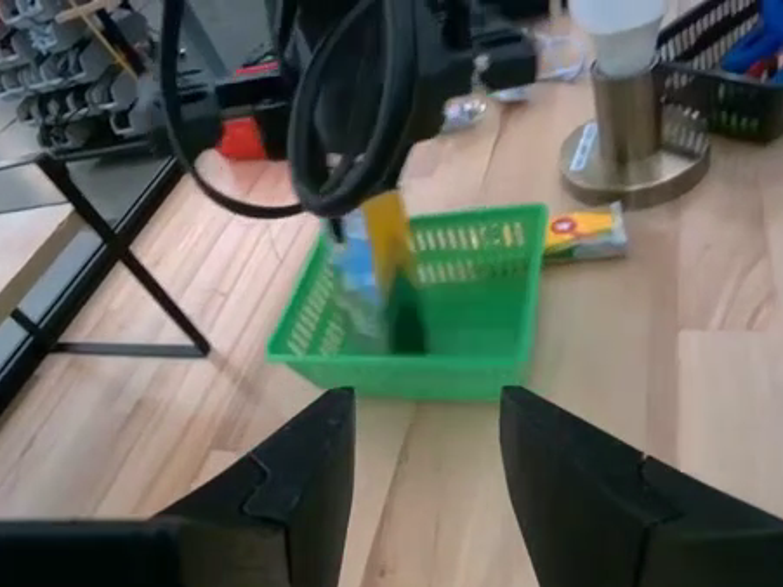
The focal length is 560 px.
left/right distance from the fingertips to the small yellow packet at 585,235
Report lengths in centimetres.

Roughly 11.7cm to the right.

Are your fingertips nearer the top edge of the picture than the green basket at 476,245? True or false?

False.

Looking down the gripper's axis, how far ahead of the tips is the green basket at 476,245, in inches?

Approx. 9.8in.

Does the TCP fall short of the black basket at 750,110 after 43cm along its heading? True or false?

false

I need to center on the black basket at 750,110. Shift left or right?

Right for the black basket at 750,110.

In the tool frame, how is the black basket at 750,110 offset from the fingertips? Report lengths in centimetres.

Move 22.4cm to the right, 5.9cm up and 28.0cm forward.

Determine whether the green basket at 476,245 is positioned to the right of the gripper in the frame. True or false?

true

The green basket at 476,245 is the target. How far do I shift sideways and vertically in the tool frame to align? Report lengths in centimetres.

Move 5.0cm to the right and 2.3cm down.

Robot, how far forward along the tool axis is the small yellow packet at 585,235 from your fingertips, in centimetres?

25.0cm from the fingertips.

